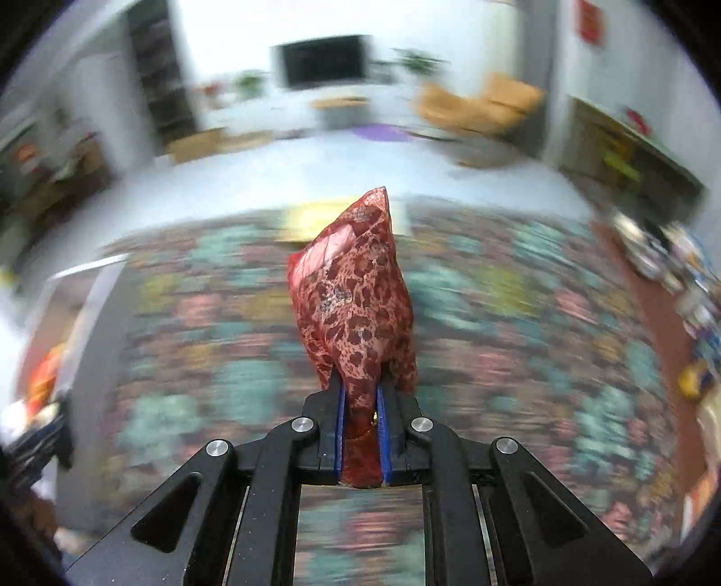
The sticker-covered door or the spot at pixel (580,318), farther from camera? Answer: Not in view
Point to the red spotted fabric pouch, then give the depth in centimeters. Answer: (355,297), 10.8 centimetres
